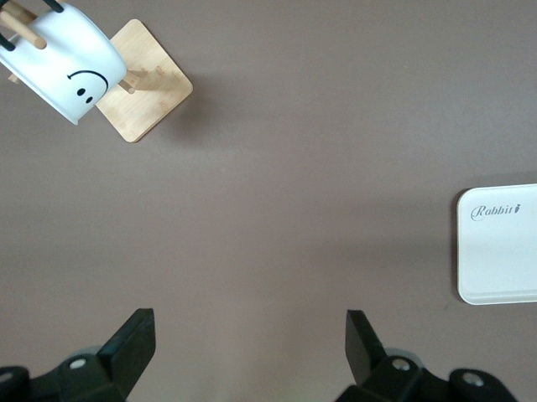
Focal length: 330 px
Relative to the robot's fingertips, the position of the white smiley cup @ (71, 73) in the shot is higher.
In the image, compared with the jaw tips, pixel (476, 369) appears lower.
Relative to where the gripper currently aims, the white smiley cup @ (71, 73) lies 18.4 centimeters to the left and 17.7 centimeters up.
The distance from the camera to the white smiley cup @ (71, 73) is 31.4 centimeters.
